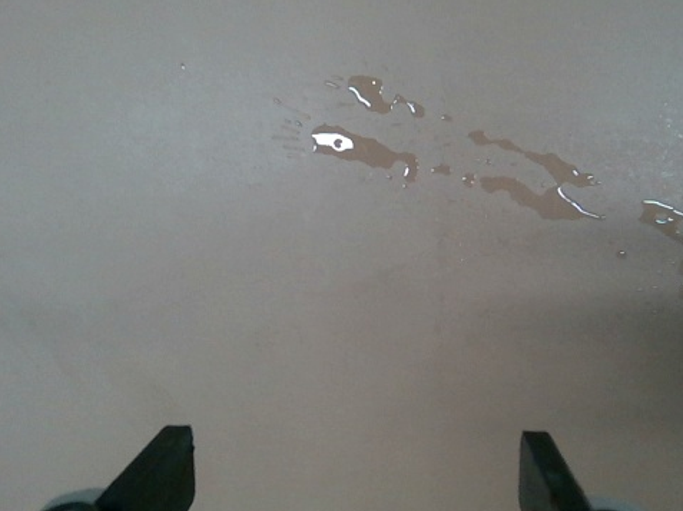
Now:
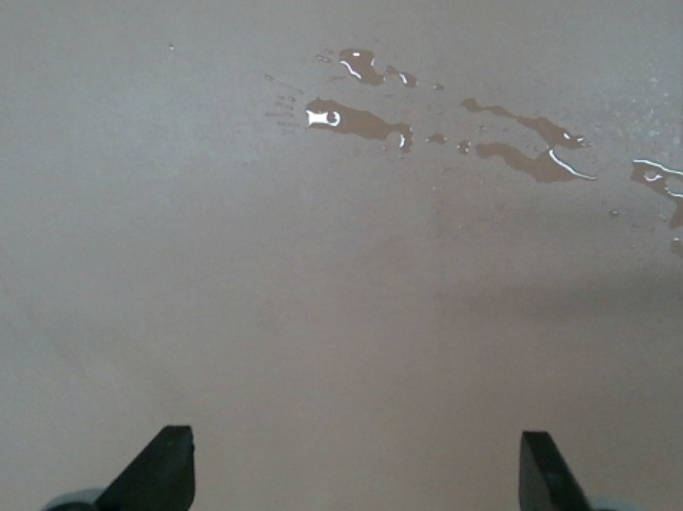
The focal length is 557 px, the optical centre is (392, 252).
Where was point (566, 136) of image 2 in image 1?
[575, 173]
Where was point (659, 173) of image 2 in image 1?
[670, 216]
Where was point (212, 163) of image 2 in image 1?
[217, 183]
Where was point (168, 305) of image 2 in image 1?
[165, 321]
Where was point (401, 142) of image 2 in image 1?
[405, 171]
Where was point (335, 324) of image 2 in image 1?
[331, 350]
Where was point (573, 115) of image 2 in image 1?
[583, 152]
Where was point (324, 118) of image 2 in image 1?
[330, 143]
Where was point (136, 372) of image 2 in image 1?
[131, 386]
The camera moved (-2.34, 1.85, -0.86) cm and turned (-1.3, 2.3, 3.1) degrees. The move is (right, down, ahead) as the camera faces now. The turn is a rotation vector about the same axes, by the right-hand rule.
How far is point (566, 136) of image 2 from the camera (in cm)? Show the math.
Match in image 1: (575, 173)
Lens distortion: small
Without the rotation = (575, 173) rotated by (1.3, -2.3, -3.1) degrees = (546, 152)
Disparity in x = 546 - 566 = -20 px
Pixels from centre = 546 - 392 = 154 px
Depth = (focal length * move right - pixels from centre * move ahead) / disparity = (557 * (-2.34) - 154 * (-0.86)) / (-20) = (-1303.38 - (-132.44)) / (-20) = -1170.94 / (-20) = 58.5 cm
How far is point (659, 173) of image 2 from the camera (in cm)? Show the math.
Match in image 1: (670, 216)
Lens distortion: small
Without the rotation = (670, 216) rotated by (1.3, -2.3, -3.1) degrees = (641, 190)
Disparity in x = 641 - 659 = -18 px
Pixels from centre = 641 - 392 = 249 px
Depth = (focal length * move right - pixels from centre * move ahead) / disparity = (557 * (-2.34) - 249 * (-0.86)) / (-18) = (-1303.38 - (-214.14)) / (-18) = -1089.24 / (-18) = 60.5 cm
